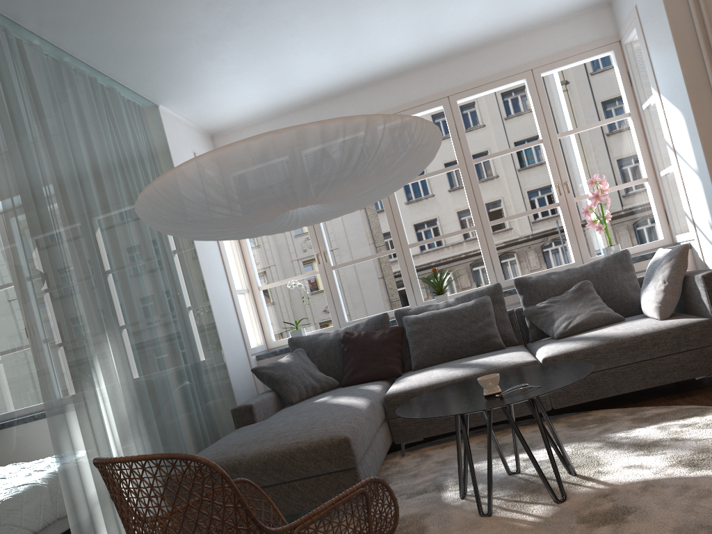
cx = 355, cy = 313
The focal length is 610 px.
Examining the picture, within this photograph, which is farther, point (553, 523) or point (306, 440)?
point (306, 440)

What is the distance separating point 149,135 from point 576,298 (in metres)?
3.14

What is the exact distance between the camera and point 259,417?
390 cm

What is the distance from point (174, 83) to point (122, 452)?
2.58 meters

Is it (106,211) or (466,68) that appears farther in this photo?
(466,68)

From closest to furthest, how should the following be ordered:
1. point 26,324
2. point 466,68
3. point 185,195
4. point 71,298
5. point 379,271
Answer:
1. point 185,195
2. point 26,324
3. point 71,298
4. point 466,68
5. point 379,271

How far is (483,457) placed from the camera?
328 cm

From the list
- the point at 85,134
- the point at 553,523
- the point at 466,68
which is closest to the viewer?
the point at 553,523

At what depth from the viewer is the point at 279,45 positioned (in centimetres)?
410

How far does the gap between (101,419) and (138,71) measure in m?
2.29

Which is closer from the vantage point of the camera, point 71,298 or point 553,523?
point 553,523

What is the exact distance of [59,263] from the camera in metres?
2.94

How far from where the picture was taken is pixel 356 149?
237 cm

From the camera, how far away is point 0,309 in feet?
8.20

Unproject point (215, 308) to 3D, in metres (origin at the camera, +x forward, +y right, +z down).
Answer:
(4.59, -1.05, -0.04)

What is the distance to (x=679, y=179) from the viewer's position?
4368mm

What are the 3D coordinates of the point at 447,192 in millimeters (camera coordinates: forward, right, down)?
(59208, 8804, -11583)

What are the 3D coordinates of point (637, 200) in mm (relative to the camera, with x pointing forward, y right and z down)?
(49700, 22734, -9105)

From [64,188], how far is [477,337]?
8.86 feet

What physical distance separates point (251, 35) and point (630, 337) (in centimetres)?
293

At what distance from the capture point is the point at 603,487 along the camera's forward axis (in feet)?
7.95

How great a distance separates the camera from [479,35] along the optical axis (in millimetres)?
4799

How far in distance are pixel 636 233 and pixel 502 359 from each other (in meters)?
51.5
